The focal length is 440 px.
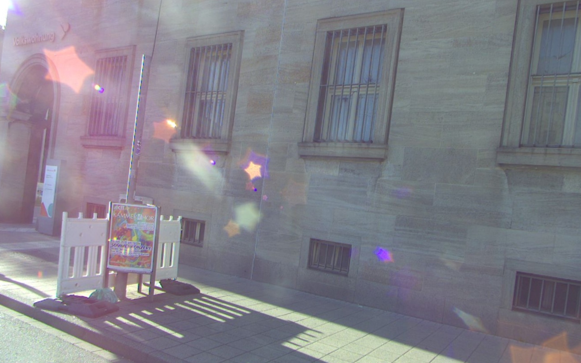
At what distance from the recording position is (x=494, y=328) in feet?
19.7

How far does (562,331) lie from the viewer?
18.3ft

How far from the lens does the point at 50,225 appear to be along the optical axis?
11513 millimetres

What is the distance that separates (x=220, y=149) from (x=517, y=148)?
214 inches

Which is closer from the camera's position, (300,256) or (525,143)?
(525,143)

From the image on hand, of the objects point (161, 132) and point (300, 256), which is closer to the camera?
point (300, 256)

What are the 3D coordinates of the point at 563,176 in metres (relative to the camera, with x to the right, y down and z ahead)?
(3.67, -0.06, 5.87)

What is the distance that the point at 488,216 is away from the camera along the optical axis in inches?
247

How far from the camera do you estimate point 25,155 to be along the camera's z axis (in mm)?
14443

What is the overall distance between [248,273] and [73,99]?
7.42 metres

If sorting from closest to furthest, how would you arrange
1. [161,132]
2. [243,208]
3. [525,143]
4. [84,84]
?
[525,143]
[243,208]
[161,132]
[84,84]

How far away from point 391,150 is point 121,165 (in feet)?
22.4

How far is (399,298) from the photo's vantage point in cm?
677

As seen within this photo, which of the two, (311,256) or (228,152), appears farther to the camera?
(228,152)

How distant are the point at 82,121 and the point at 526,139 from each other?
10.5m

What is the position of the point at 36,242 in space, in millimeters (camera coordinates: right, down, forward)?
(-6085, 1412, 10545)

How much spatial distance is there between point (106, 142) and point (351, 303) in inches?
291

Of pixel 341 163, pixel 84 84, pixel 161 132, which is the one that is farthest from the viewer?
pixel 84 84

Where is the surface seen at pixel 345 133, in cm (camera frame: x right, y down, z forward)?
(95, -79, 770)

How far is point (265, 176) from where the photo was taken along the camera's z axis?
8.49 m

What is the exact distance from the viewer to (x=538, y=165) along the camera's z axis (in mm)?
5961

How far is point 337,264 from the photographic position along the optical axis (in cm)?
772

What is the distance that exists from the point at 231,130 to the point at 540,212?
18.9 ft
